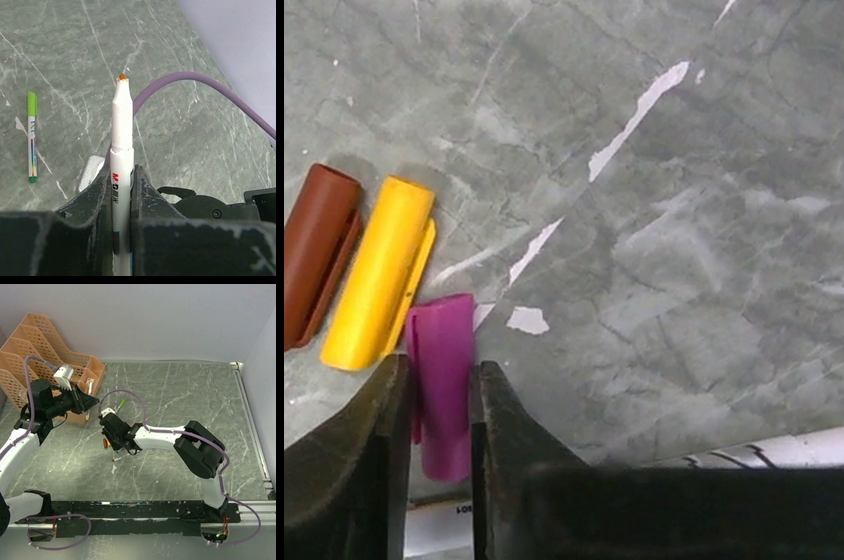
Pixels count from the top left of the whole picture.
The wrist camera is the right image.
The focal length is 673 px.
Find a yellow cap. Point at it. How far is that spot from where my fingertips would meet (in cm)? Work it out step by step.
Where the fingertips would meet: pixel (445, 375), depth ≈ 14.9 cm
Yellow cap: pixel (378, 273), depth ≈ 13.8 cm
Forward = object depth - fingertip depth = 13.8 - 14.9 = -1.1 cm
Right of the fingertips ≈ -1.3 cm
Down from the fingertips ≈ -2.2 cm
Distance = √(forward² + right² + down²) = √((-1.1)² + (-1.3)² + (-2.2)²) = 2.8 cm
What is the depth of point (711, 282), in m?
0.149
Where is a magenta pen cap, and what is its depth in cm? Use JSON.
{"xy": [441, 364], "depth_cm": 14.7}
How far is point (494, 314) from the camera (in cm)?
15.0
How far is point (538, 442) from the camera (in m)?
0.095
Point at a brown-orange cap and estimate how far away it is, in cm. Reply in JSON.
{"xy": [302, 258], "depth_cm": 13.8}
